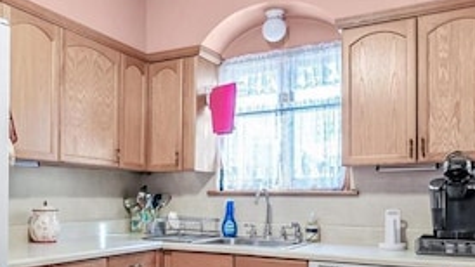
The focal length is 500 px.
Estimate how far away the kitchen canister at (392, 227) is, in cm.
275.5
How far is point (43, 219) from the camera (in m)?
2.883
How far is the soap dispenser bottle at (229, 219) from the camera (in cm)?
338.3
